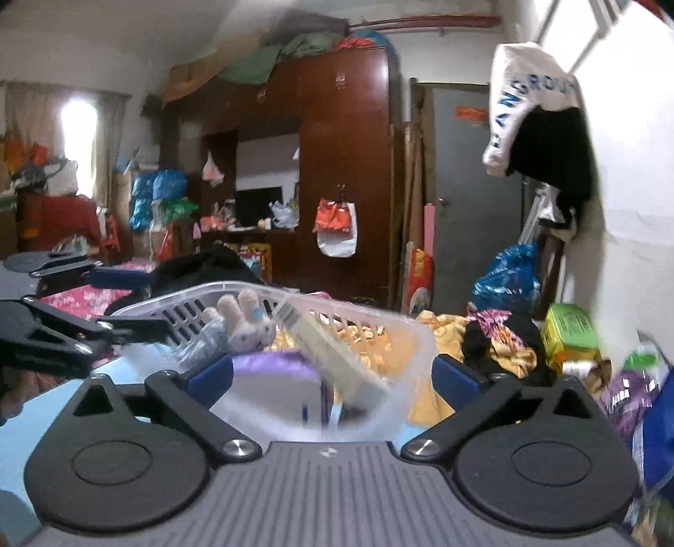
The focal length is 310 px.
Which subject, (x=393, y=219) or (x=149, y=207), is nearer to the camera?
(x=393, y=219)

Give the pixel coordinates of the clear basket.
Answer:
(295, 312)

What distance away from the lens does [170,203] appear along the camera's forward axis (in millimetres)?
2815

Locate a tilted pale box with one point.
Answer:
[333, 349]

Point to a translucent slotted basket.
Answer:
(405, 337)

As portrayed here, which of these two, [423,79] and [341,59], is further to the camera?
[423,79]

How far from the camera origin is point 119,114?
2.777 meters

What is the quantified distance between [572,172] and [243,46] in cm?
318.4

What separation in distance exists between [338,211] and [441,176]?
92.5 centimetres

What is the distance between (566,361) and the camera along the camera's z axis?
2.639 ft

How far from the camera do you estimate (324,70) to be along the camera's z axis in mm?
2257

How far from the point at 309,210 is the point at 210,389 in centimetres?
257.9

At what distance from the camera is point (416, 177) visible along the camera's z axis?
2.572 meters

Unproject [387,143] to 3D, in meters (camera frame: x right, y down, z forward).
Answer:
(0.414, -1.062, 2.241)

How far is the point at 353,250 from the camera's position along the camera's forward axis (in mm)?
2437

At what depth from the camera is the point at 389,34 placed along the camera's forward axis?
2466mm

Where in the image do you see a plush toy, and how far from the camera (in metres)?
[249, 324], 0.299 metres

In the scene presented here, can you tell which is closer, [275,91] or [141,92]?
[275,91]

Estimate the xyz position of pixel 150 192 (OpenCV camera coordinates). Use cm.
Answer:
(-196.8, -95.0, 285.8)

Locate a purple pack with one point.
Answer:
(274, 366)

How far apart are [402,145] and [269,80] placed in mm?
1381

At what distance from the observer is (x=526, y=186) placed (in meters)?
2.231
